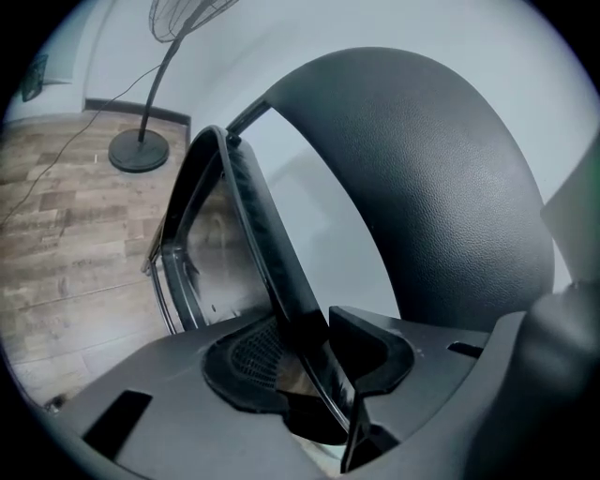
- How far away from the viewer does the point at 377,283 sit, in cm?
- 24 centimeters.
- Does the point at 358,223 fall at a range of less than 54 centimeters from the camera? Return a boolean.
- True
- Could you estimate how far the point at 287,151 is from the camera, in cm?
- 32 centimeters.
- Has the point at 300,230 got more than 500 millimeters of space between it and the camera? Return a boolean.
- False
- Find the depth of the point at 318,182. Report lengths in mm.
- 284 millimeters.
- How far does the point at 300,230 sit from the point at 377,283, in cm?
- 19 centimeters.
